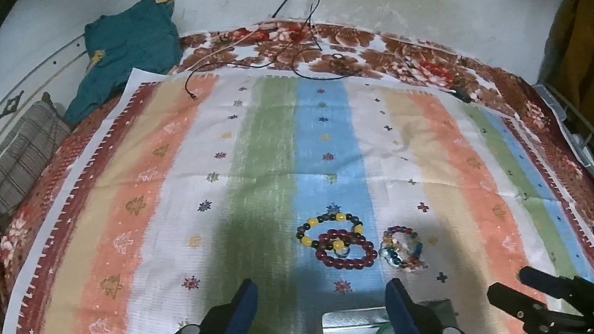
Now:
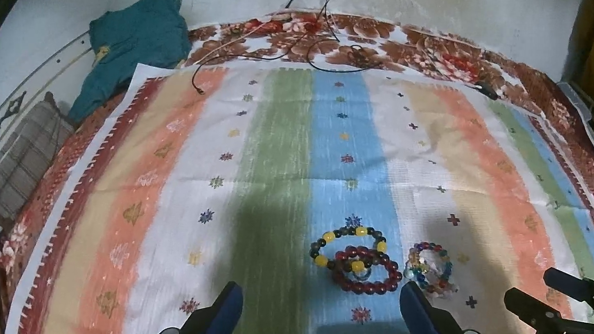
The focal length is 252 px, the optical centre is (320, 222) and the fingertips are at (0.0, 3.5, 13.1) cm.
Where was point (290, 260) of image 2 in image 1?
[279, 242]
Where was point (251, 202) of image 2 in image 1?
[243, 194]
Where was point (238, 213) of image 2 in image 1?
[232, 204]
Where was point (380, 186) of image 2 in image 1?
[357, 180]
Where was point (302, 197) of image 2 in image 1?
[288, 189]
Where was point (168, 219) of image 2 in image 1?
[168, 209]
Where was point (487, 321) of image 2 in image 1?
[458, 294]
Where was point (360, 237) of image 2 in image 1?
[340, 222]
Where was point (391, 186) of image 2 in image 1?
[367, 179]
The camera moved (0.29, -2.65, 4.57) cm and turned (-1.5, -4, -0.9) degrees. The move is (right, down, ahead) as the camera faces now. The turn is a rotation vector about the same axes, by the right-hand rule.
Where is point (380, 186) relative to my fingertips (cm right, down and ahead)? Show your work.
In image 1: (357, 180)
Lens distortion: too large to triangulate
Estimated depth ≈ 34.7 cm
Right of the camera = (x − centre x) × depth ÷ focal length = (380 − 320) × 34.7 ÷ 252 = 8.3 cm
Down from the camera = (y − centre y) × depth ÷ focal length = (186 − 222) × 34.7 ÷ 252 = -5.0 cm
From the fingertips = (right, down, depth) − fingertips = (8.3, -5.0, 34.7) − (0.0, 3.5, 13.1) = (8.3, -8.5, 21.6) cm
Would closing now pinch that exact spot? no
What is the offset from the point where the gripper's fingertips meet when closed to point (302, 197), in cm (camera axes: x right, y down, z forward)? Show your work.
In image 1: (288, 189)
Lens distortion: small
Corrected for the turn = (288, 189) rotated by (1.5, 4, 0.9) degrees = (306, 182)
Shift in y = 182 − 197 = -15 px
Pixels from centre = 182 − 222 = -40 px
Depth = (focal length × move down − pixels from centre × move ahead) ÷ shift = (252 × (-2.65) − (-40) × 4.57) ÷ (-15) = (-667.8 − (-182.8)) ÷ (-15) = -485 ÷ (-15) = 32.3 cm
Right of the camera = (x − centre x) × depth ÷ focal length = (302 − 320) × 32.3 ÷ 252 = -2.3 cm
Down from the camera = (y − centre y) × depth ÷ focal length = (197 − 222) × 32.3 ÷ 252 = -3.2 cm
From the fingertips = (right, down, depth) − fingertips = (-2.3, -3.2, 32.3) − (0.0, 3.5, 13.1) = (-2.3, -6.7, 19.2) cm
Would closing now pinch that exact spot? no
